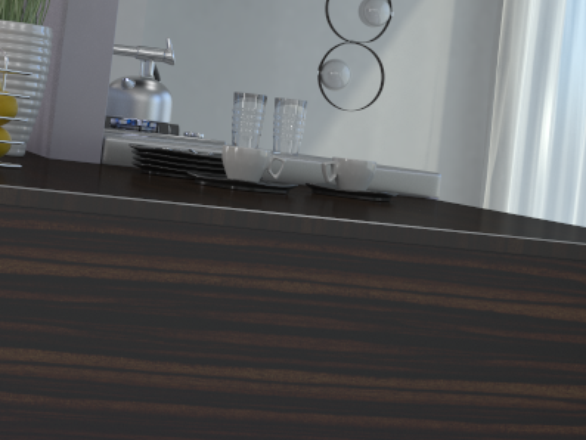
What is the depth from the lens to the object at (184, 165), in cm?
235.7
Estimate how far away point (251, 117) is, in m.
2.715
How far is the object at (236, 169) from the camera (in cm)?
210.4
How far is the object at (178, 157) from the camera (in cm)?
235.7
